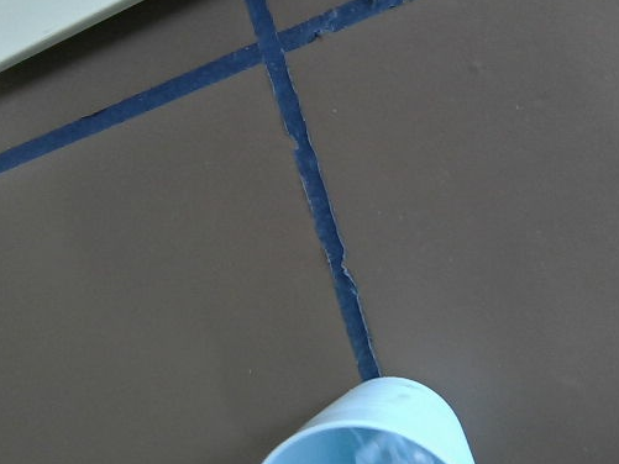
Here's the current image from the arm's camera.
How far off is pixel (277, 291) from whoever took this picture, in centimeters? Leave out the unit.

25.9

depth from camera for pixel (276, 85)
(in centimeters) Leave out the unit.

25.5

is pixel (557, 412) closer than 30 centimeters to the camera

Yes.

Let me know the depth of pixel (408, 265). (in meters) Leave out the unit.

0.243

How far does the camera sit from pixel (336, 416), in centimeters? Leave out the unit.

17.8

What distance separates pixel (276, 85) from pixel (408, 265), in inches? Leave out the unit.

3.9

